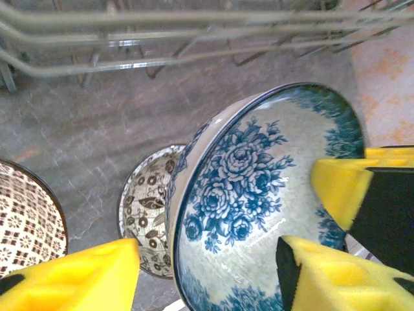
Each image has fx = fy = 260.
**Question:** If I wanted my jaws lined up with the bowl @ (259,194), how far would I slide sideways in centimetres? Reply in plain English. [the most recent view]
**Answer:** The lateral shift required before the jaws line up with the bowl @ (259,194) is 3 centimeters to the right.

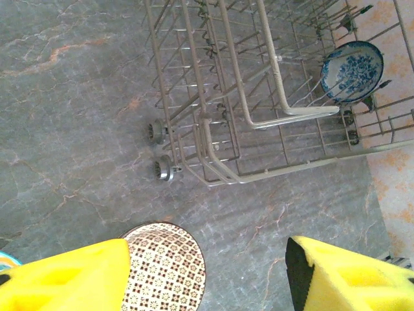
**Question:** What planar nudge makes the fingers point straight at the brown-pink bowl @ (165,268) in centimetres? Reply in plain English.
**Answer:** To aim the arm at the brown-pink bowl @ (165,268), jog it 5 centimeters to the left and 19 centimeters down.

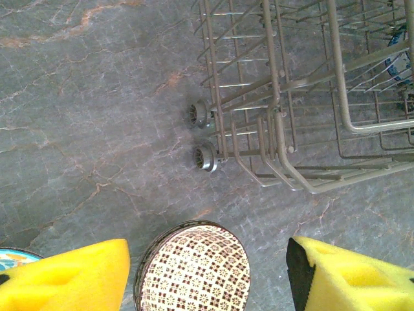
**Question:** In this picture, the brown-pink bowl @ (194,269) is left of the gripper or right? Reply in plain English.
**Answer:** For alignment with the brown-pink bowl @ (194,269), the direction of travel is left.

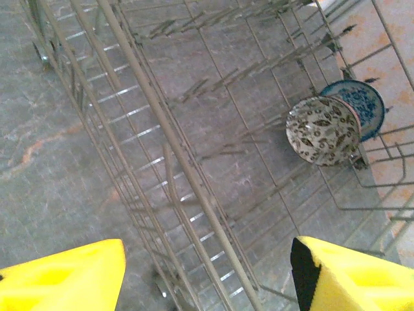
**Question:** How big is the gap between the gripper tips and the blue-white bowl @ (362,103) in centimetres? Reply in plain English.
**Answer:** The distance from the fingertips to the blue-white bowl @ (362,103) is 43 centimeters.

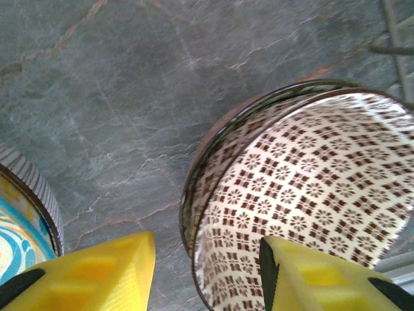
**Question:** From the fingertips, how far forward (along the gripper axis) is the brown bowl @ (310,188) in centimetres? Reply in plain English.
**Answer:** Along the tool axis, the brown bowl @ (310,188) sits beyond the tool tip by 6 centimeters.

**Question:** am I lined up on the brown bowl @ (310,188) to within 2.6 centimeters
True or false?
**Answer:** false

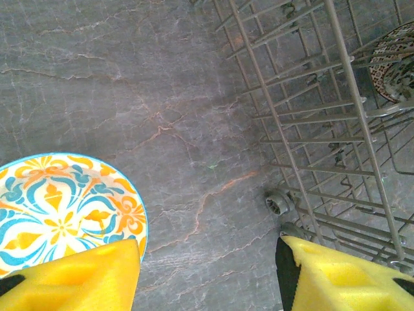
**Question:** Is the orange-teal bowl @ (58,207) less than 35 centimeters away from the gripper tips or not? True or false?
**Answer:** true

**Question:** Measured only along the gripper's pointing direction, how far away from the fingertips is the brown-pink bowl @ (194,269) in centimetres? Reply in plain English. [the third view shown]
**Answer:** The brown-pink bowl @ (194,269) lies ahead of the gripper tips, along the gripper axis, by 12 centimeters.

